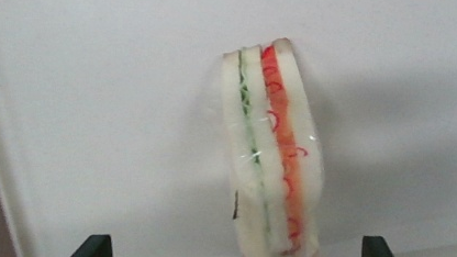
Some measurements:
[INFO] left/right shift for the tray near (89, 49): left 11.1 centimetres
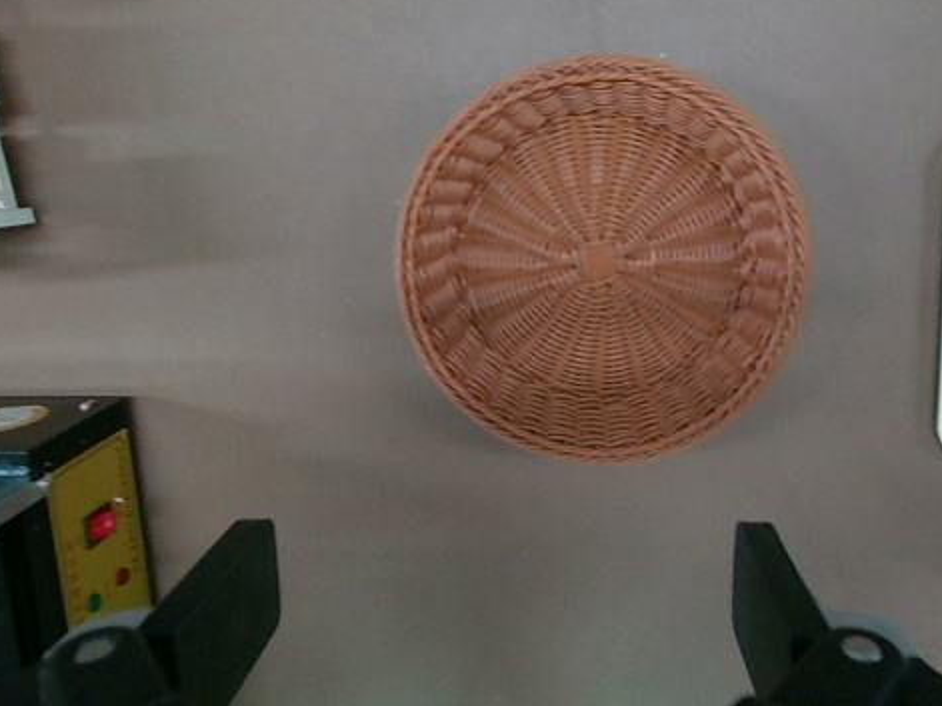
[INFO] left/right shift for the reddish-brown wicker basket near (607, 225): right 4.3 centimetres
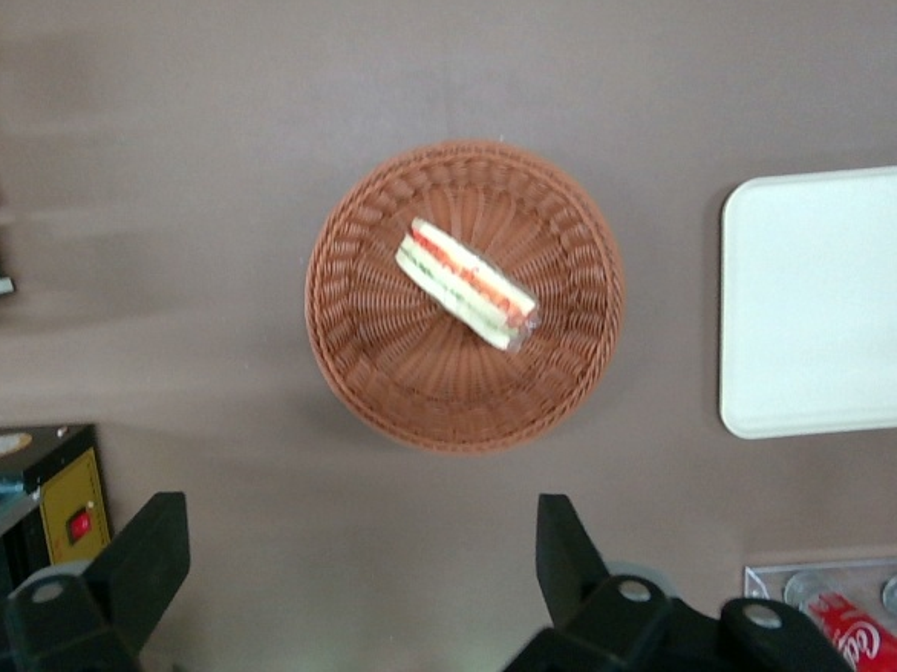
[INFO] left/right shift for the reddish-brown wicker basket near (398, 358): right 0.2 centimetres
